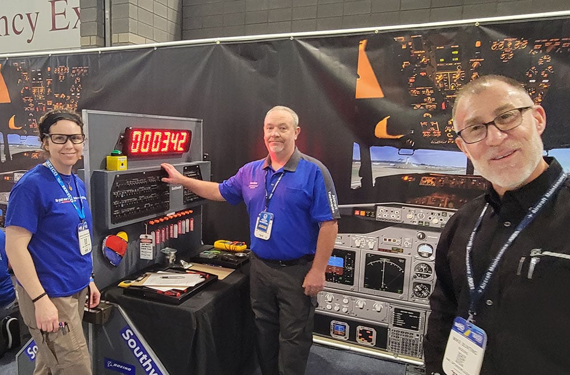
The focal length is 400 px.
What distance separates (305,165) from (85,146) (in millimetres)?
1203

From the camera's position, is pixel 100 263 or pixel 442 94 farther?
pixel 442 94

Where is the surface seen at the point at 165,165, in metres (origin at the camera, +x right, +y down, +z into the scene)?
(-0.74, -0.14, 2.47)

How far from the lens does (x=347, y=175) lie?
300 centimetres

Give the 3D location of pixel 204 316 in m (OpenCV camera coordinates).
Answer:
(-0.42, 0.67, 2.08)

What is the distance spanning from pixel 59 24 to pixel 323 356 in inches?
180

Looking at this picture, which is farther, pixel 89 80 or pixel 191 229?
pixel 89 80

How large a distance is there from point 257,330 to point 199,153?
1341 millimetres

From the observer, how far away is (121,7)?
4.19 meters

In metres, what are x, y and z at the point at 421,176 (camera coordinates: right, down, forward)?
(0.96, -0.08, 2.81)

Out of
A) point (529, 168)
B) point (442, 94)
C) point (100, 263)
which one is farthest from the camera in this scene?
point (442, 94)

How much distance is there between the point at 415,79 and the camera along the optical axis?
8.98 ft

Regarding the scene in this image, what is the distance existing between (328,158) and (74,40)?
343cm

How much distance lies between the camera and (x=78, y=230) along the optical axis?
6.14ft

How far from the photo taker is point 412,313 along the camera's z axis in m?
2.91

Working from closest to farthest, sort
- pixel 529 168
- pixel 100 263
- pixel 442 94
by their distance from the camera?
pixel 529 168
pixel 100 263
pixel 442 94

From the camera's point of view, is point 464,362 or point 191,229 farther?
point 191,229

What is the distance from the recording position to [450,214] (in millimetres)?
2744

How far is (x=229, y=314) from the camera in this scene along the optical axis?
93.3 inches

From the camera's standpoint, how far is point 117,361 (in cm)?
222

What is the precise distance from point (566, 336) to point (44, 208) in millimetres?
1959

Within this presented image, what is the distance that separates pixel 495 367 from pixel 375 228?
1792 millimetres

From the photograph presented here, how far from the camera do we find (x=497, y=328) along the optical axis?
1.16 m
